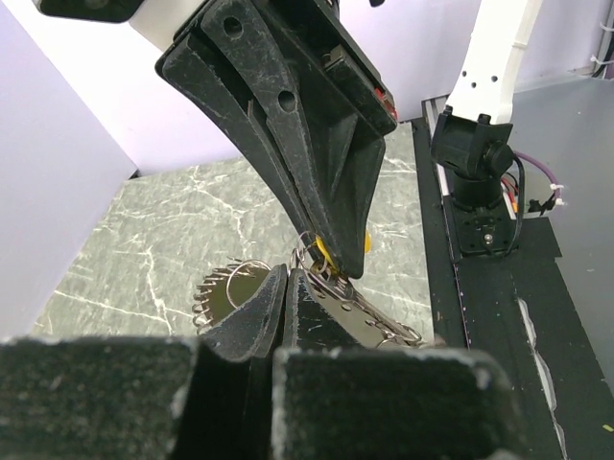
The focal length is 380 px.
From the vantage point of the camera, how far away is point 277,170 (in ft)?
0.54

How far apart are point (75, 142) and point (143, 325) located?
0.47 m

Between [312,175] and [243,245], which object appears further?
[243,245]

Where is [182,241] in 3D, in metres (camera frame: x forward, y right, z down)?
(0.710, -0.233, 0.018)

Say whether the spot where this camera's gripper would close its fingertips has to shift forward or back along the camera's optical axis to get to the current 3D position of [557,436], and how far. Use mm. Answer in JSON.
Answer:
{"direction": "forward", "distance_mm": 194}

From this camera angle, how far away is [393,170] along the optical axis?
0.65m

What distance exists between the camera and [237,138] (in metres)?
0.17

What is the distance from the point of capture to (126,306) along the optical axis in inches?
25.39

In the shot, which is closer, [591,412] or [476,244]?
[591,412]

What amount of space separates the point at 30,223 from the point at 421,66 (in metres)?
0.80

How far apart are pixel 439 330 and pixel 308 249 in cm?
34.3

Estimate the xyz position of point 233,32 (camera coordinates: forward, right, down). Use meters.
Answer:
(0.144, -0.028, -0.077)

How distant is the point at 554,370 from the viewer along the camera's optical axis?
14.85 inches

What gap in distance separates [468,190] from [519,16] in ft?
0.68

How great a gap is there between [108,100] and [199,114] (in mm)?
202

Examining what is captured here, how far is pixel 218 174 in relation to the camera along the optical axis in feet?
2.69

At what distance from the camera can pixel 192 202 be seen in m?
0.78

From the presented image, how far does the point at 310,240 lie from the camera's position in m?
0.16

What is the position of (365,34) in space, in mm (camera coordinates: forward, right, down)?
(670, 106, -355)

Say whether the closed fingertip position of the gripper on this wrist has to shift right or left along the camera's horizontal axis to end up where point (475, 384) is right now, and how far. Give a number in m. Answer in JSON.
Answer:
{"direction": "right", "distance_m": 0.020}

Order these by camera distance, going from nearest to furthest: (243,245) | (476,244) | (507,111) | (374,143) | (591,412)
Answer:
(374,143)
(591,412)
(507,111)
(476,244)
(243,245)

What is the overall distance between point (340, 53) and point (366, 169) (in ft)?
0.18

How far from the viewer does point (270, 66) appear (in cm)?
14.6

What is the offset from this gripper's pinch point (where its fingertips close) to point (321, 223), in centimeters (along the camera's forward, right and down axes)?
(1.0, 1.3, -2.1)

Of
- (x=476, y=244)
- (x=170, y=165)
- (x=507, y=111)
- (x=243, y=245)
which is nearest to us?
(x=507, y=111)

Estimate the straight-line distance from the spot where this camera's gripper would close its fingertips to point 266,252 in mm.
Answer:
475

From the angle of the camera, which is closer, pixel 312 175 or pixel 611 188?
pixel 312 175
